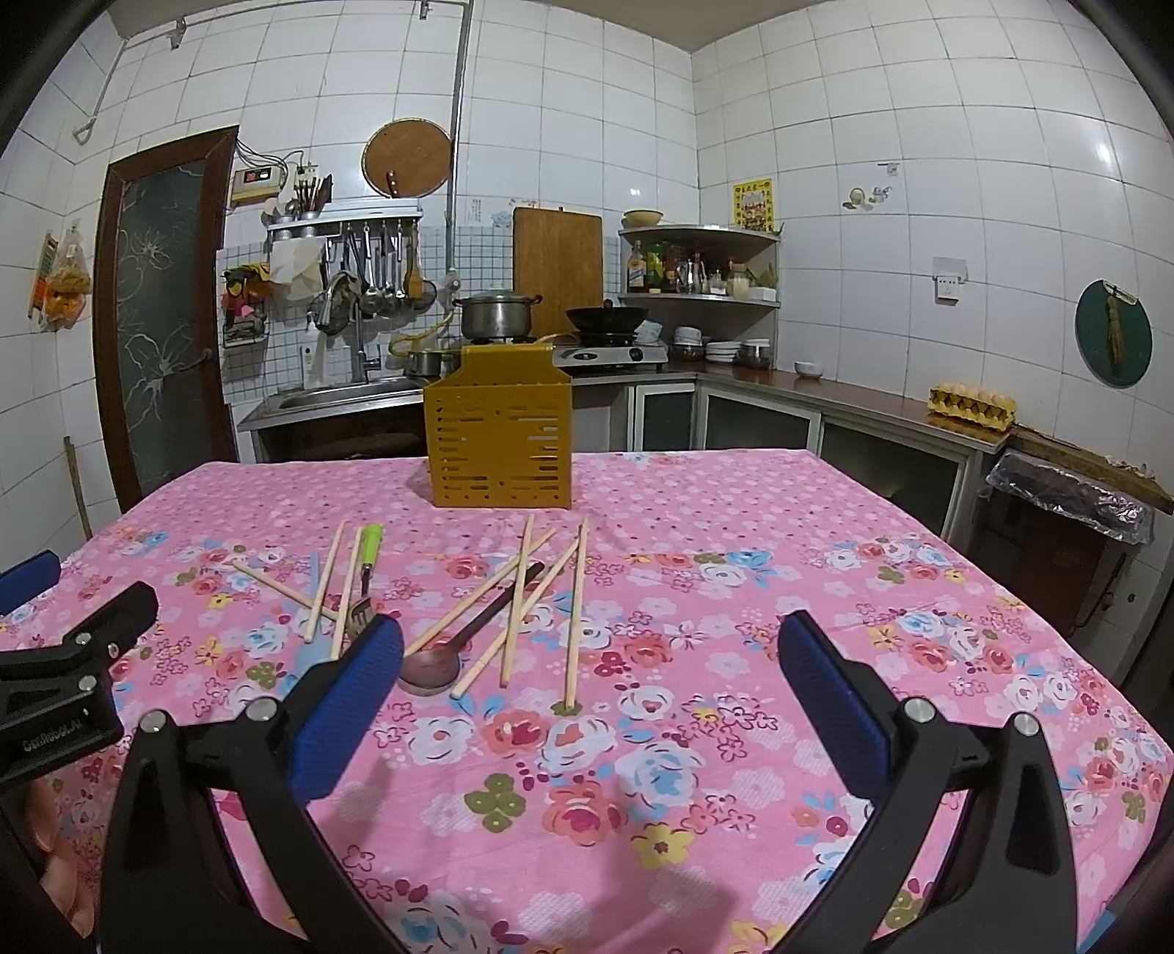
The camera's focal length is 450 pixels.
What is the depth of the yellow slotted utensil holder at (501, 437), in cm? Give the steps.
Physical size ≈ 15.1 cm
Edges: (425, 425), (571, 425)
Apparent size = 571 - 425 = 146 px
Distance from the camera = focal length · physical size / apparent size = 450 · 15.1 / 146 = 46.5 cm
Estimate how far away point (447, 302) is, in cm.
158.3
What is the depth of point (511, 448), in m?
0.450
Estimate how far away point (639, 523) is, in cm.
42.9
